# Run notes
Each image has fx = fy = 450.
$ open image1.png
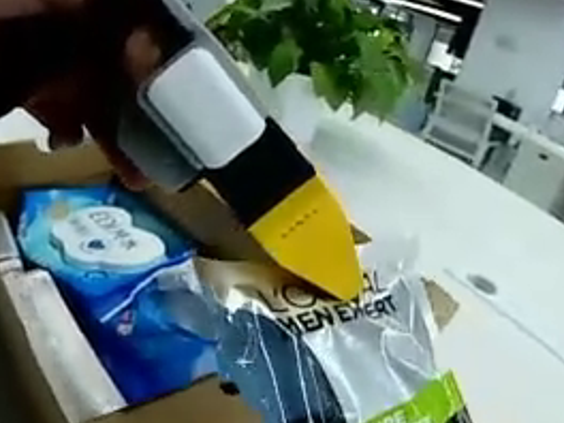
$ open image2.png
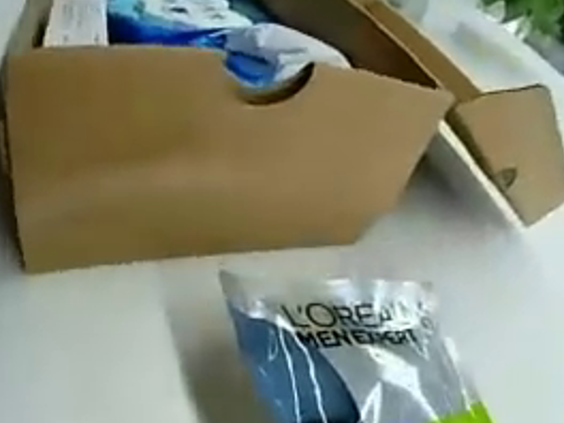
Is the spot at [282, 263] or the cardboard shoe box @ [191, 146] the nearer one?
cardboard shoe box @ [191, 146]

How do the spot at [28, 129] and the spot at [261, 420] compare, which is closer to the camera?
spot at [28, 129]

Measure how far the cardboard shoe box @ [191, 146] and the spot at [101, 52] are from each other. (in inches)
1.7

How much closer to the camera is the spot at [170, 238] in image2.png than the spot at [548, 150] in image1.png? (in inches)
99.6

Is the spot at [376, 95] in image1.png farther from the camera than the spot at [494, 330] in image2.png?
yes

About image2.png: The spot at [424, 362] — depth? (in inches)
5.9

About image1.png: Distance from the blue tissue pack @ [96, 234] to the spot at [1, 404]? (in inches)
5.9

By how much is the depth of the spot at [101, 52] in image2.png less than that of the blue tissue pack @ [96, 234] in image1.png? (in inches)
8.6

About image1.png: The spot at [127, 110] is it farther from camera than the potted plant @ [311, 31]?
no

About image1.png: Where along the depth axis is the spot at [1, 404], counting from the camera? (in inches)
8.2

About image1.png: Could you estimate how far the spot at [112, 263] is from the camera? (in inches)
11.6

